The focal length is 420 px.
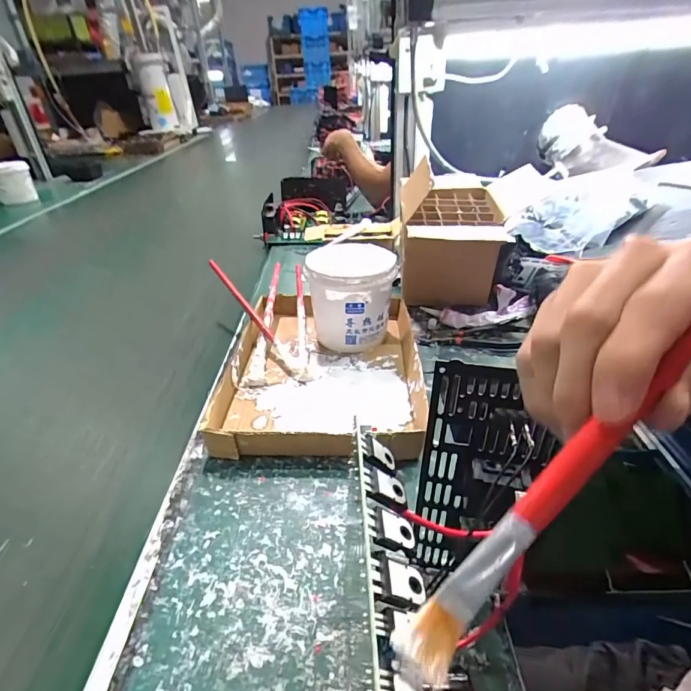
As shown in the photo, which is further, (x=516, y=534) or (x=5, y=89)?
(x=5, y=89)

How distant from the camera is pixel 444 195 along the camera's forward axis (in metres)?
0.699

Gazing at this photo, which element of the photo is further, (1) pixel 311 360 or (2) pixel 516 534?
(1) pixel 311 360

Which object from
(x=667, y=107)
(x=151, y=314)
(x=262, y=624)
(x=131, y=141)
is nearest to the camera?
(x=262, y=624)

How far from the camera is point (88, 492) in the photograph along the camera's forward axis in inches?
75.68

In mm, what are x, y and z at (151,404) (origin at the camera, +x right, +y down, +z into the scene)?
(-967, 294, 2079)

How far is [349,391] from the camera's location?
510mm

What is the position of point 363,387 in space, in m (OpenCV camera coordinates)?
(0.023, 0.051, 0.514)

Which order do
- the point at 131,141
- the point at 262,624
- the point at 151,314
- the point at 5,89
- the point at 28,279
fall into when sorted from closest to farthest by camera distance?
the point at 262,624 < the point at 5,89 < the point at 28,279 < the point at 151,314 < the point at 131,141

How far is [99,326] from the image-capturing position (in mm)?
2017

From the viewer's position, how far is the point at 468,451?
0.876 feet

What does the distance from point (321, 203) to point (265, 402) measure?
728mm

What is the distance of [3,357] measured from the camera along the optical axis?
1782 mm

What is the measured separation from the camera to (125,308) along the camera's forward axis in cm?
198.1

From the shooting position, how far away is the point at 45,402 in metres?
1.903

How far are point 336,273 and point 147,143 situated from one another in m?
2.097

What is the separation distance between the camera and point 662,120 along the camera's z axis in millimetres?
897

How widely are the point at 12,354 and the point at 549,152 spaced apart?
2136mm

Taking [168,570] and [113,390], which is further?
[113,390]

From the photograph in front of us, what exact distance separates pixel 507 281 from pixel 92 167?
1.775 meters

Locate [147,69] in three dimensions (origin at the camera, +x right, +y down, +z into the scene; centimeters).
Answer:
(-108.0, -151.0, 228.2)

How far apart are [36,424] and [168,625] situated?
81.74 inches

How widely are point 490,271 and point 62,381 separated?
6.724 feet
